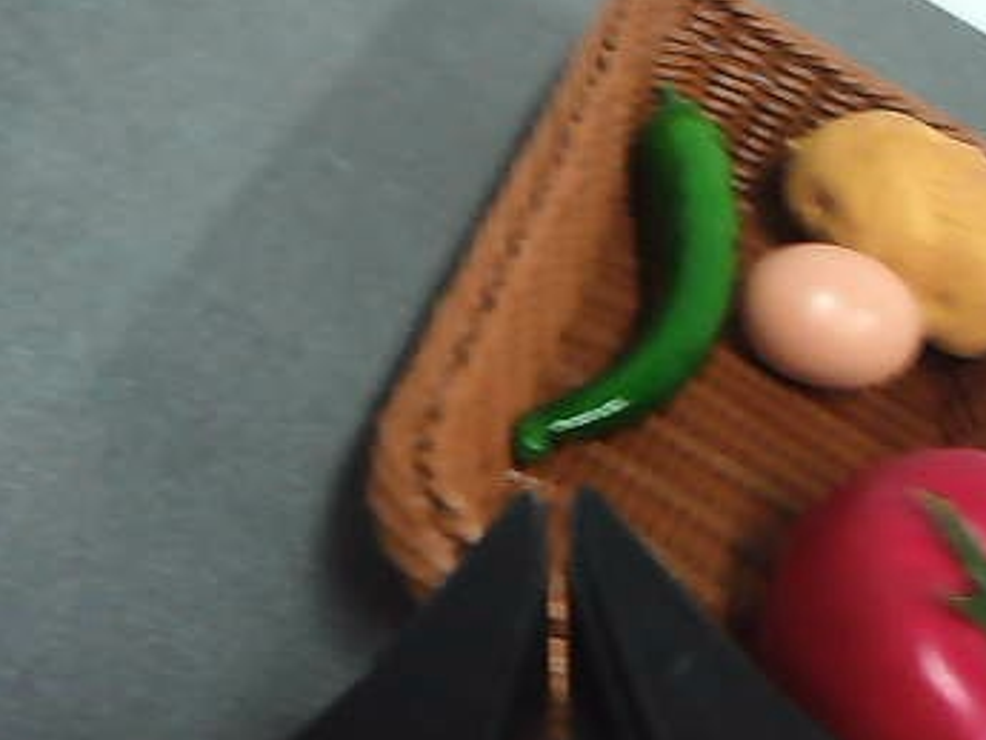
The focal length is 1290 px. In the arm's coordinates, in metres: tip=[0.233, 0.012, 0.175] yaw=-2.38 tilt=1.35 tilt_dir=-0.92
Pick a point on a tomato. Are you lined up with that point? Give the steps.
Tomato: pixel (978, 701)
Spot straight below the gripper: below the picture
Offset right in the picture ≈ 0.135 m
Offset up in the picture ≈ 0.076 m
Picture right, in the arm's axes = (cos(yaw), sin(yaw)) = (cos(-2.38), sin(-2.38)) = (-0.724, -0.690)
Picture up, in the arm's axes = (-sin(yaw), cos(yaw)) = (0.690, -0.724)
Move = offset right × picture right + offset up × picture up = 0.135 × (-0.724, -0.690) + 0.076 × (0.690, -0.724) = (-0.045, -0.148) m
Target = tip + move = (0.233, 0.012) + (-0.045, -0.148) = (0.188, -0.136) m
Length of the move = √((-0.045)² + (-0.148)²) = 0.155 m
Lined up (within 0.02 m)? 0.155 ≥ 0.02, so no
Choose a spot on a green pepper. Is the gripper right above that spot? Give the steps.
Green pepper: pixel (687, 175)
Spot straight below the gripper: below the picture
Offset right in the picture ≈ 0.090 m
Offset up in the picture ≈ 0.255 m
Picture right, in the arm's axes = (cos(yaw), sin(yaw)) = (cos(-2.38), sin(-2.38)) = (-0.724, -0.690)
Picture up, in the arm's axes = (-sin(yaw), cos(yaw)) = (0.690, -0.724)
Move = offset right × picture right + offset up × picture up = 0.090 × (-0.724, -0.690) + 0.255 × (0.690, -0.724) = (0.111, -0.247) m
Target = tip + move = (0.233, 0.012) + (0.111, -0.247) = (0.344, -0.235) m
Length of the move = √(0.111² + (-0.247)²) = 0.271 m
Lined up (within 0.02 m)? 0.271 ≥ 0.02, so no
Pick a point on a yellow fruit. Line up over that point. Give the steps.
Yellow fruit: pixel (884, 187)
Spot straight below the gripper: below the picture
Offset right in the picture ≈ 0.150 m
Offset up in the picture ≈ 0.262 m
Picture right, in the arm's axes = (cos(yaw), sin(yaw)) = (cos(-2.38), sin(-2.38)) = (-0.724, -0.690)
Picture up, in the arm's axes = (-sin(yaw), cos(yaw)) = (0.690, -0.724)
Move = offset right × picture right + offset up × picture up = 0.150 × (-0.724, -0.690) + 0.262 × (0.690, -0.724) = (0.072, -0.293) m
Target = tip + move = (0.233, 0.012) + (0.072, -0.293) = (0.305, -0.281) m
Length of the move = √(0.072² + (-0.293)²) = 0.302 m
Lined up to begin with (within 0.02 m)? 0.302 ≥ 0.02, so no
